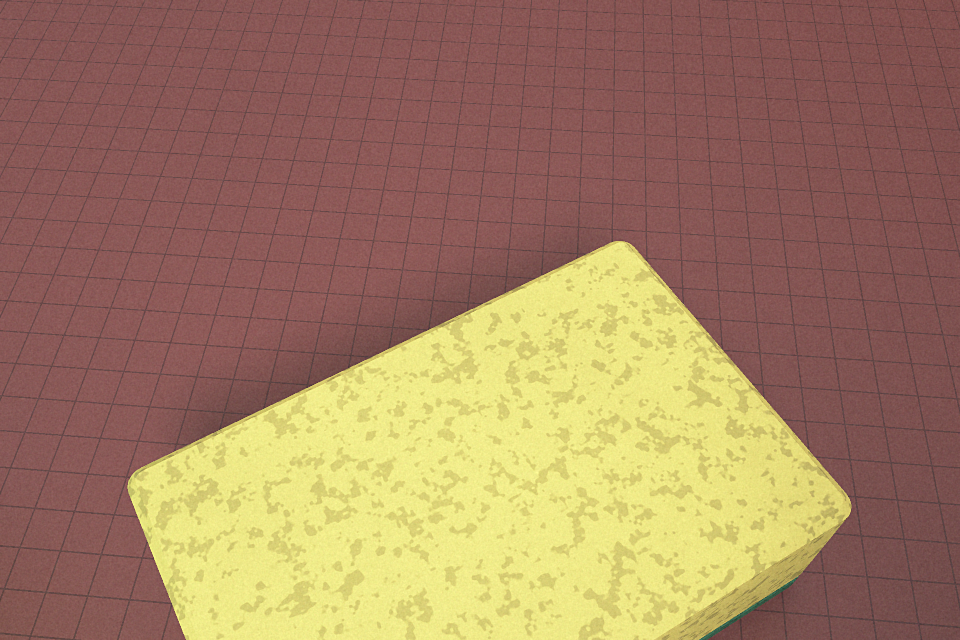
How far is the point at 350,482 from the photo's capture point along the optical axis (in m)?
0.17

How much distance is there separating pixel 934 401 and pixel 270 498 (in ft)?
0.51

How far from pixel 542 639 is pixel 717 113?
17.8 centimetres

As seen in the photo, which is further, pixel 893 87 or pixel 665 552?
pixel 893 87

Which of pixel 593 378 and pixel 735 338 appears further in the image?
pixel 735 338

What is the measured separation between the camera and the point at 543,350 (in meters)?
0.18

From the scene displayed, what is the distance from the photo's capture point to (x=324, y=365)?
22.7 centimetres

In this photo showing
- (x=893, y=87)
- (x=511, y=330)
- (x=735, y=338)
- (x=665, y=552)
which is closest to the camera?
(x=665, y=552)

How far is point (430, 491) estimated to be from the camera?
0.544 ft

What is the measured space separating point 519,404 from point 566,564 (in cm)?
3.2

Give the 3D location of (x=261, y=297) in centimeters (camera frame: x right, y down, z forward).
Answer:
(-5.6, -0.6, 23.9)

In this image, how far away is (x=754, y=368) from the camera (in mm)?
226

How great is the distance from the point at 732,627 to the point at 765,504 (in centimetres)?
4.1

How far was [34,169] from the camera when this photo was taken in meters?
0.27

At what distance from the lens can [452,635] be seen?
0.498ft

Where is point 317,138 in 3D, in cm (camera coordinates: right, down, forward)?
(-4.7, -5.3, 27.1)

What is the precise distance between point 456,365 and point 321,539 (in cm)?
4.2

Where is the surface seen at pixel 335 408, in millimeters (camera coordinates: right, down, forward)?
(-27, 17, 175)

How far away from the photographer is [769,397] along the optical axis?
22.1 centimetres

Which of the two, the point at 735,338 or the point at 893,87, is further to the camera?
the point at 893,87

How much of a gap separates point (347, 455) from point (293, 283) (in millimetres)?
83

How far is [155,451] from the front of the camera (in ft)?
0.70

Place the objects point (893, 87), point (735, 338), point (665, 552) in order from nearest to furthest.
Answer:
point (665, 552), point (735, 338), point (893, 87)
